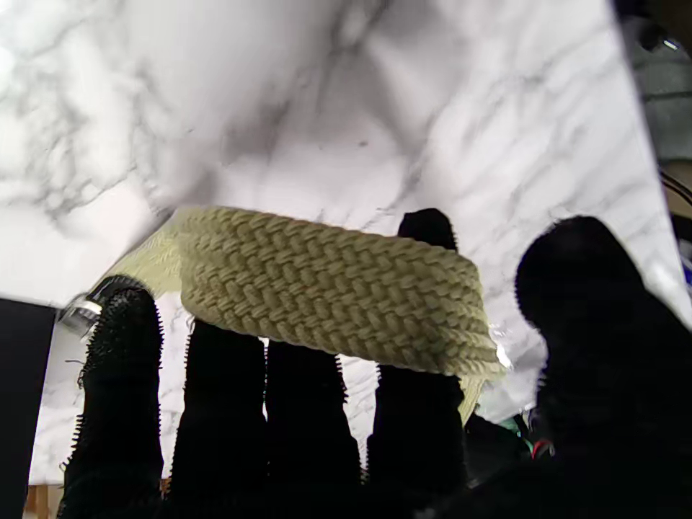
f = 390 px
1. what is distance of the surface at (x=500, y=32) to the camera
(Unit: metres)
It's 0.197m away.
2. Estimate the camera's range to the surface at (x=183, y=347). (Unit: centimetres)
Around 31.7cm.
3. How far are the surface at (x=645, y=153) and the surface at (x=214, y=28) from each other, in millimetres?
Around 308mm.
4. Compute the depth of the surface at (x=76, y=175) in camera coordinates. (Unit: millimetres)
Depth: 177mm.
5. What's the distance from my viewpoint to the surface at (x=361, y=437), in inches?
27.6in or so.
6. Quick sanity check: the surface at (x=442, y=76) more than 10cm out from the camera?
Yes.
